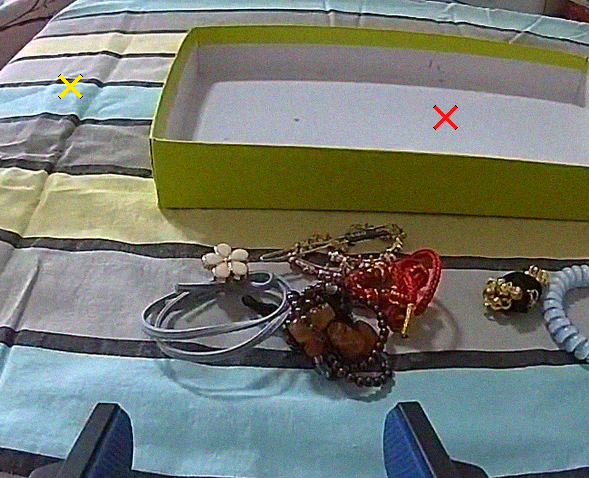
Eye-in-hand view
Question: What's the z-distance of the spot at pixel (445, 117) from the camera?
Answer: 31.9cm

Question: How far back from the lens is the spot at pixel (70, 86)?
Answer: 33.1cm

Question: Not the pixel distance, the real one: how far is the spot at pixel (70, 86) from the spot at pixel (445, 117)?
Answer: 23.6cm

